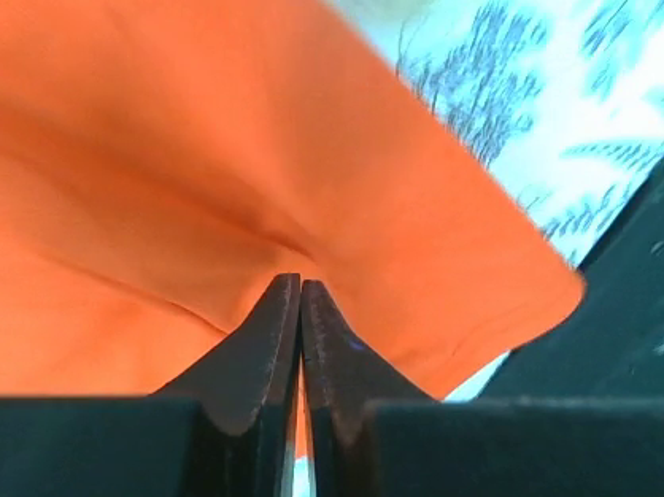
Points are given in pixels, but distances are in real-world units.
distance point [588, 51] and point [342, 27] ~0.069 metres
What is the depth separation between point [26, 408] and point [410, 173], the farther of the two? ~0.140 metres
how far is point [26, 408] from point [243, 153] in real life ~0.125 metres
If I'm looking through this camera, how far away is point [374, 234]? ~0.183 metres
Which has the larger distance to the camera, point [588, 51] or point [342, 27]? point [588, 51]
Checking: how far is point [293, 186] from my camera right now? ~0.164 metres
